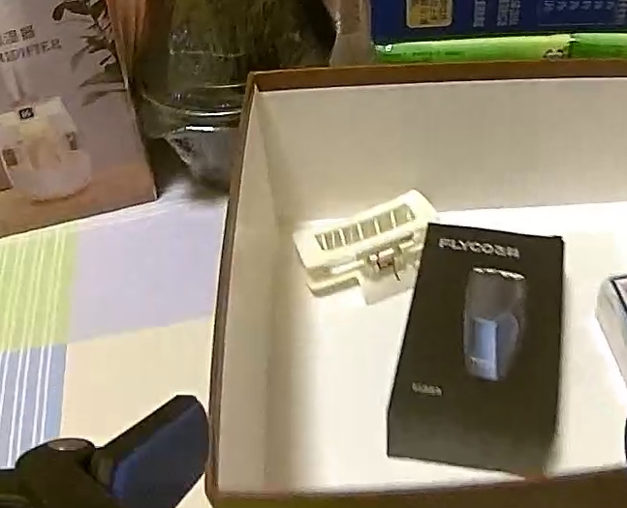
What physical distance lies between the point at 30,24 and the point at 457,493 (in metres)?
0.331

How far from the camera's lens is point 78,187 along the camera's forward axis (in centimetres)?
46.6

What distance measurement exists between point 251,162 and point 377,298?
110 mm

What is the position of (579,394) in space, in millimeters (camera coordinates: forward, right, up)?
(361, 139, -76)

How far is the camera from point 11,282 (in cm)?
45.2

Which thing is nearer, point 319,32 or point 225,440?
point 225,440

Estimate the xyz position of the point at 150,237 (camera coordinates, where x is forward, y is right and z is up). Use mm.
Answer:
(471, -108, 10)

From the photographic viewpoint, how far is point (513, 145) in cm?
41.6

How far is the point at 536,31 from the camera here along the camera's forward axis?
1.406 ft

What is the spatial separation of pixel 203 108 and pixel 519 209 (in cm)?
21.0

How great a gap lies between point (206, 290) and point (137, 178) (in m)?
0.097

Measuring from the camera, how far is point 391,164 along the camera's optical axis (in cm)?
42.8

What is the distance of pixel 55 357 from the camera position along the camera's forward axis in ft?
1.343

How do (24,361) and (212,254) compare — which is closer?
(24,361)

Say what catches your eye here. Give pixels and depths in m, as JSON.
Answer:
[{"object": "black rectangular shaver carton", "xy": [479, 356], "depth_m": 0.334}, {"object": "white humidifier carton", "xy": [31, 100], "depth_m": 0.409}, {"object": "white plastic slatted clip", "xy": [362, 245], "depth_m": 0.410}]

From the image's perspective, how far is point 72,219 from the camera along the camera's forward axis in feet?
1.583

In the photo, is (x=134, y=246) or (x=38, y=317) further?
(x=134, y=246)

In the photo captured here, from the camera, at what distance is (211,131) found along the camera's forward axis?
1.387ft
